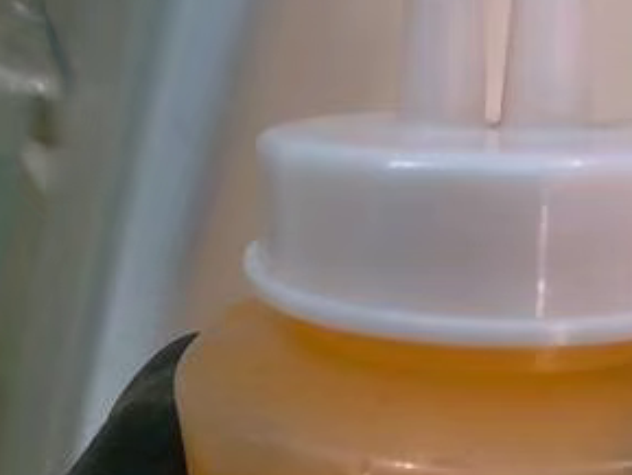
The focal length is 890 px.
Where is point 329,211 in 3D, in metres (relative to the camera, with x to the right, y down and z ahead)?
(0.001, -0.002, 0.060)

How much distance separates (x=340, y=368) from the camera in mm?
60

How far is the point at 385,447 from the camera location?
0.178 ft

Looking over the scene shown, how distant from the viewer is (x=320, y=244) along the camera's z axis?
0.061 meters

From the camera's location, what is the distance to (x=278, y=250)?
2.56 inches

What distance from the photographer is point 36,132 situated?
13.38 inches

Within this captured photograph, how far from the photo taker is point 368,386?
0.192 feet

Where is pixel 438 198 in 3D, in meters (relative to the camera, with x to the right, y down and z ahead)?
(0.008, -0.002, 0.056)

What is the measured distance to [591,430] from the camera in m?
0.055

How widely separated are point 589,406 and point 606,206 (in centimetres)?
1.3

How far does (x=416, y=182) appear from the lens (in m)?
0.057

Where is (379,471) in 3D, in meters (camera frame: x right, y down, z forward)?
(0.004, 0.015, 0.053)

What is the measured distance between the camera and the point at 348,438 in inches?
2.18
